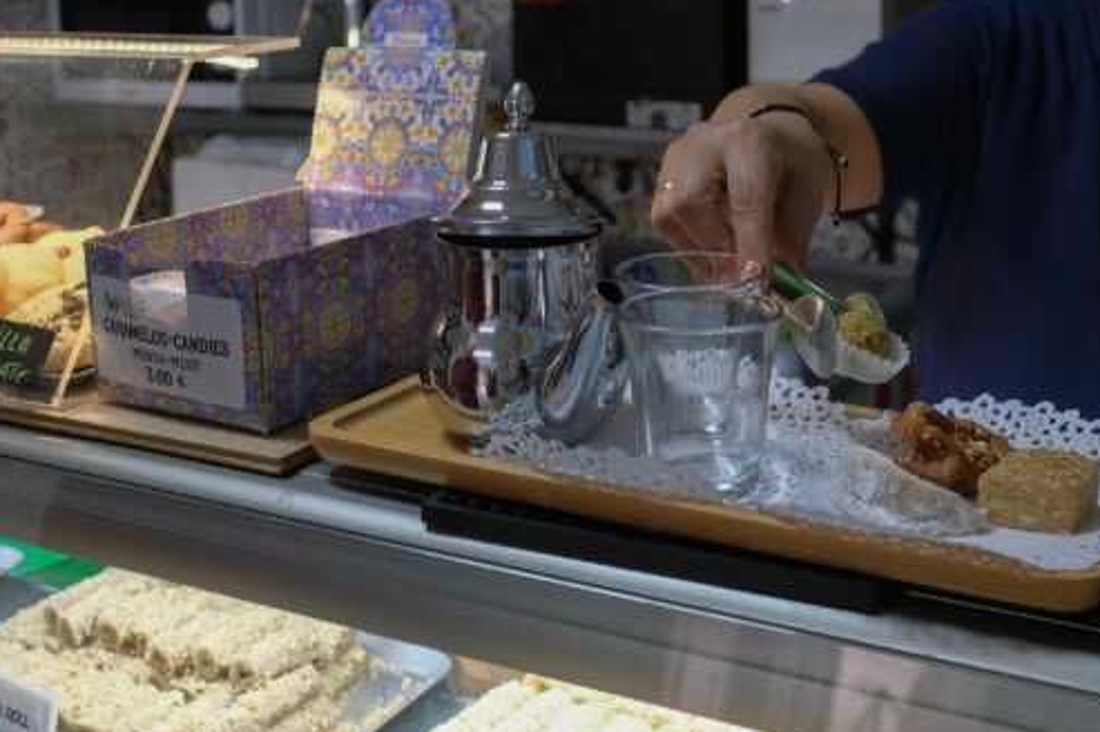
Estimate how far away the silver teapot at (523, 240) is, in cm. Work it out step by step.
Edges: (512, 84), (482, 434)
Real size ~ 25.1 cm
Apparent size = sqrt((512 - 482)**2 + (434 - 84)**2) = 351 px
Focal length ~ 1740 px
Depth = focal length * real size / apparent size = 1740 * 25.1 / 351 = 124.4 cm
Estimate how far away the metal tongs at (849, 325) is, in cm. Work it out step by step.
Edges: (777, 305), (911, 353)
Real size ~ 10.6 cm
Apparent size = sqrt((911 - 777)**2 + (353 - 305)**2) = 142 px
Depth = focal length * real size / apparent size = 1740 * 10.6 / 142 = 129.9 cm
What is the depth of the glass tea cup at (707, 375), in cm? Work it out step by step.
Edges: (716, 285), (716, 493)
Real size ~ 13.8 cm
Apparent size = 493 - 285 = 208 px
Depth = focal length * real size / apparent size = 1740 * 13.8 / 208 = 115.4 cm
